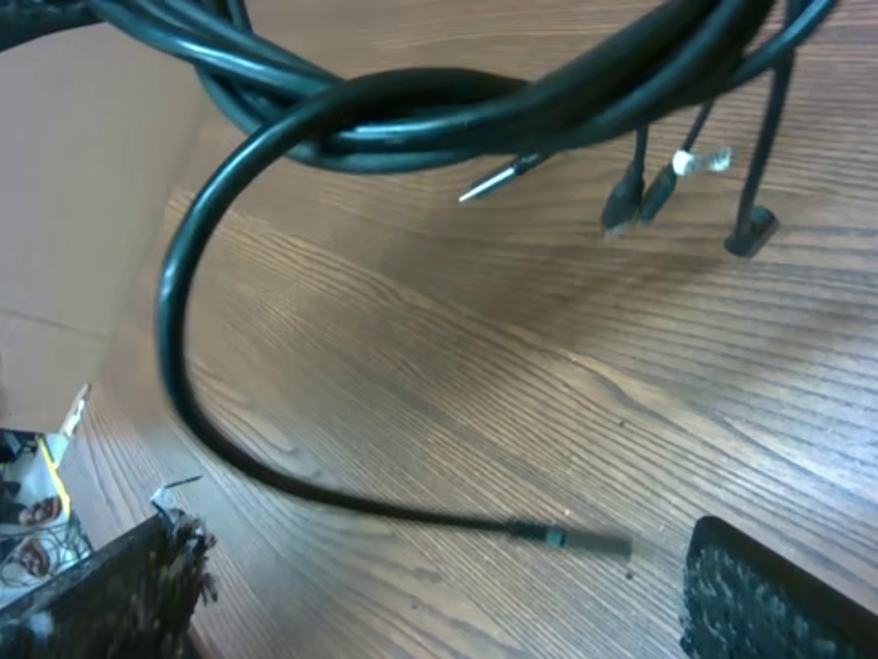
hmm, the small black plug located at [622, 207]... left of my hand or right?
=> Right
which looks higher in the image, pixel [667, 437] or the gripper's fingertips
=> Pixel [667, 437]
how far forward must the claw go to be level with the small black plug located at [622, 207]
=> 0.290 m
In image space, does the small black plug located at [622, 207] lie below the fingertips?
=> No
